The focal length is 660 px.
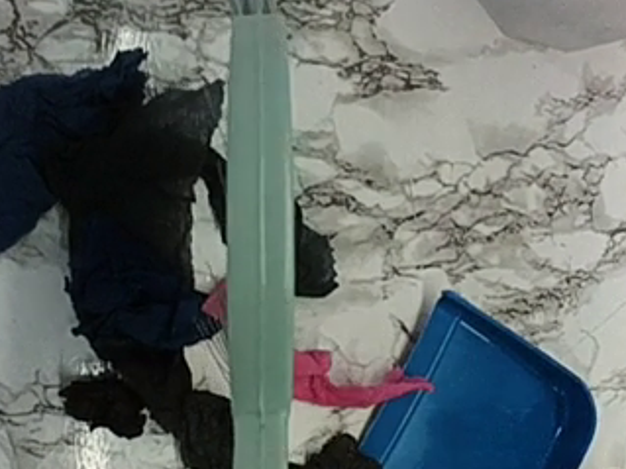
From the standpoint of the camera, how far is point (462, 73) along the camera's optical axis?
0.37 metres

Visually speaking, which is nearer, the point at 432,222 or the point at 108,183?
the point at 108,183

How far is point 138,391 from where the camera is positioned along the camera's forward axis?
27.5 centimetres

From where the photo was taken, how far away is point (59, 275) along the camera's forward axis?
0.27 metres

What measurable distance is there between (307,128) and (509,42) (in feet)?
0.52

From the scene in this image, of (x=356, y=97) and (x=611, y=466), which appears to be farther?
(x=611, y=466)

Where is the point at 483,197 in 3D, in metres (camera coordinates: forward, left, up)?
(0.375, -0.099, 0.021)

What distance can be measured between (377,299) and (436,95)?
119 millimetres

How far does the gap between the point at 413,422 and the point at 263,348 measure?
26.6 cm

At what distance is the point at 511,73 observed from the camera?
0.39 meters

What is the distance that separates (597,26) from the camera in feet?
1.15

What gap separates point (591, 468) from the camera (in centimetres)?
40.9

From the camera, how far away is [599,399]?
0.41 meters

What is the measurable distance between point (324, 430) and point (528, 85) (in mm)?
243

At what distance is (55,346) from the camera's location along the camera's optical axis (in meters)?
0.27

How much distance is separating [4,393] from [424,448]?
21.2 centimetres

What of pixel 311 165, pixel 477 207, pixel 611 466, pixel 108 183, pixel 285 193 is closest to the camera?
pixel 285 193

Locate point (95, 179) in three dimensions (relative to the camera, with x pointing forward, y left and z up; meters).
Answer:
(0.264, 0.090, 0.022)

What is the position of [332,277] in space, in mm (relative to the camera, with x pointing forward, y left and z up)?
(312, -9, -20)

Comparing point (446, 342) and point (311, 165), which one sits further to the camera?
point (446, 342)

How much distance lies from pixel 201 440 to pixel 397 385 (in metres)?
0.10

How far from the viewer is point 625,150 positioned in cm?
43.9

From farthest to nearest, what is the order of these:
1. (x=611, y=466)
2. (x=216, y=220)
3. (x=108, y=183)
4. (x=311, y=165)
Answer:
1. (x=611, y=466)
2. (x=311, y=165)
3. (x=216, y=220)
4. (x=108, y=183)
